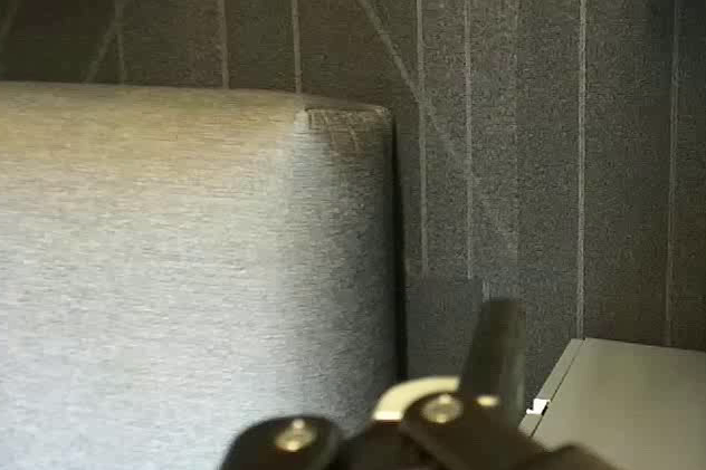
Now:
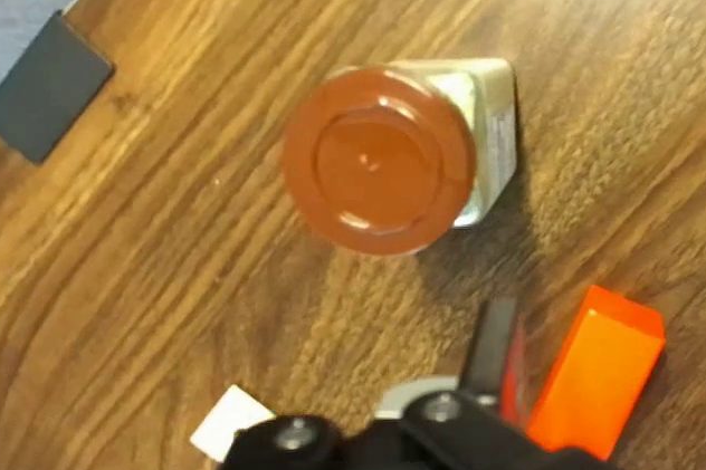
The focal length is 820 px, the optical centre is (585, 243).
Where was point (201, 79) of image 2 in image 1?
out of view
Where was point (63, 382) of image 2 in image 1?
out of view
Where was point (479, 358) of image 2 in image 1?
on the gripper
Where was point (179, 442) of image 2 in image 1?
out of view
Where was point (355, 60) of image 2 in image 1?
out of view
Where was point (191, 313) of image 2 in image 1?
out of view
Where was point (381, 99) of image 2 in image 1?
out of view
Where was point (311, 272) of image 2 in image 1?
out of view
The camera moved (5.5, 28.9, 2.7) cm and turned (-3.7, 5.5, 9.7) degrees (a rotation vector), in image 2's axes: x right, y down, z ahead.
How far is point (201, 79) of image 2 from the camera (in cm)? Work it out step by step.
In image 1: out of view, so can't triangulate
Depth by eye ~ 29.3 cm
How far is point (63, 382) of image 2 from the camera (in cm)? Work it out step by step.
In image 1: out of view, so can't triangulate
Depth by eye ~ 32.5 cm
